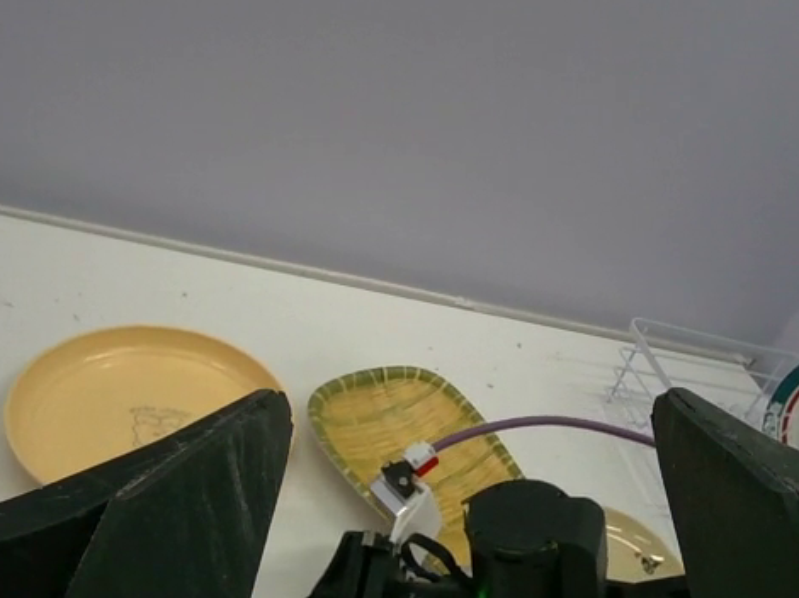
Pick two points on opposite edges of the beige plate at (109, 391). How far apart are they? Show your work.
Real span ≈ 17.9 cm
Opposite edges: (7, 433), (226, 343)
Span in the image = √((226 − 7)² + (433 − 343)²) = 237 px
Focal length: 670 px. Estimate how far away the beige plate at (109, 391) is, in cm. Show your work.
Distance = focal length × real span / span in the image = 670 × 17.9 / 237 = 50.6 cm
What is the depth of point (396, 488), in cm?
43.7
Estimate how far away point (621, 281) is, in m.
0.94
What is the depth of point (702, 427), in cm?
12.0
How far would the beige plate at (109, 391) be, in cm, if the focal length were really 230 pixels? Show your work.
Distance = focal length × real span / span in the image = 230 × 17.9 / 237 = 17.4 cm
